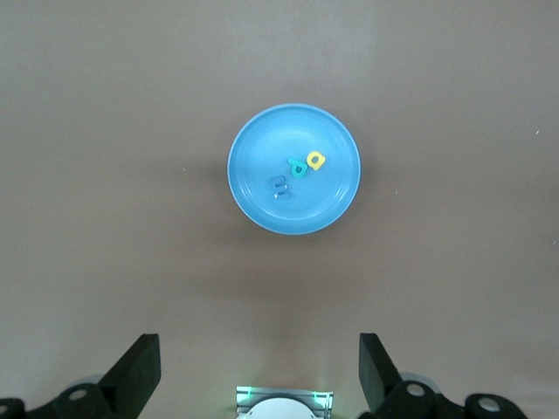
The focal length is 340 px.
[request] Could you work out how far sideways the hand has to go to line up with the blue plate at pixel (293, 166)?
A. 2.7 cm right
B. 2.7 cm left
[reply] A
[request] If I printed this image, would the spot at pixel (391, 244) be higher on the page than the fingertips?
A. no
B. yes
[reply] B
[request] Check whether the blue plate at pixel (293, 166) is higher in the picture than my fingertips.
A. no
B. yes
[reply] B
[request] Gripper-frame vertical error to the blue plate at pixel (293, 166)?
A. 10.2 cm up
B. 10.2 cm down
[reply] A
